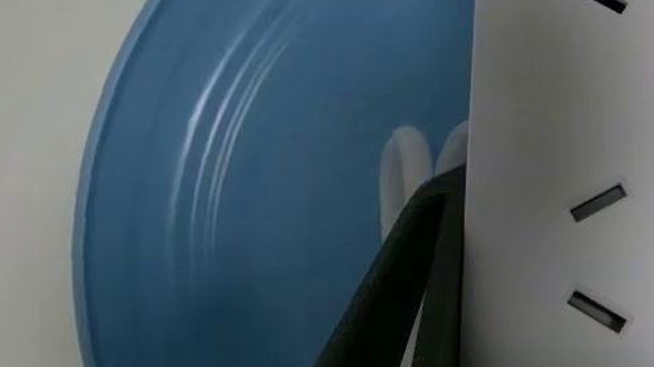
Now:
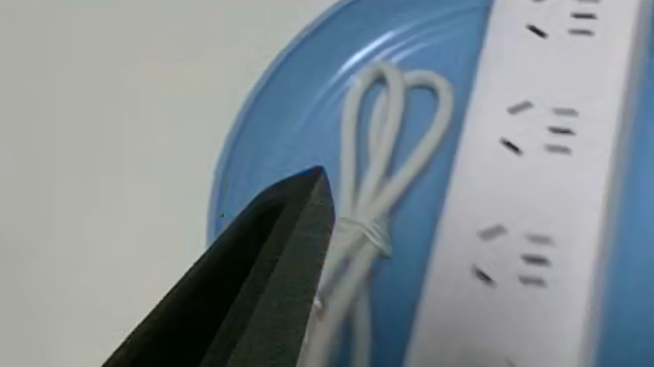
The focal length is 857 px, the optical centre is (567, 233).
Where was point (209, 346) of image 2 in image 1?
on the gripper
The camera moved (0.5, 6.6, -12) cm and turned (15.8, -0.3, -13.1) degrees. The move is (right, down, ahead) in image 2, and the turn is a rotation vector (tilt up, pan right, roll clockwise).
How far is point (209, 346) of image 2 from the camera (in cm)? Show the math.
Same point in image 1: it moves with the camera, so can't triangulate
Depth by eye ≈ 8.6 cm
